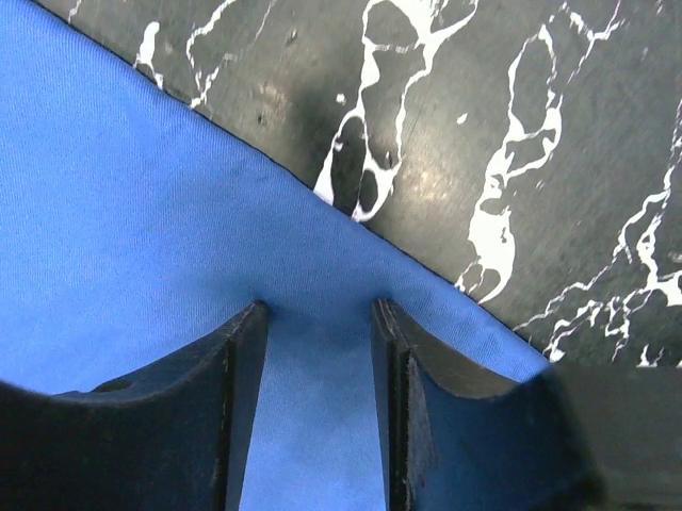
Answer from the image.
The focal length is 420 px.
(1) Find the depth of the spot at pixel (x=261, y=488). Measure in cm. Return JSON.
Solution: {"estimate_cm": 17.5}
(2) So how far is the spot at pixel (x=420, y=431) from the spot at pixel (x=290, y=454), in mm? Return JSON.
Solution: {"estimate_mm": 124}
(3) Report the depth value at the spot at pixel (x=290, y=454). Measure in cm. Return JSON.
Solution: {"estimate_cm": 16.9}
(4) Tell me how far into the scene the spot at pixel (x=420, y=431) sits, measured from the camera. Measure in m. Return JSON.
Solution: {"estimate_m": 0.062}
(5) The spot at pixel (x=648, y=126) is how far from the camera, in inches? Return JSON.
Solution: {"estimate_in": 5.3}
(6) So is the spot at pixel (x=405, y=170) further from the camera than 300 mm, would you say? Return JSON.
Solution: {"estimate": false}
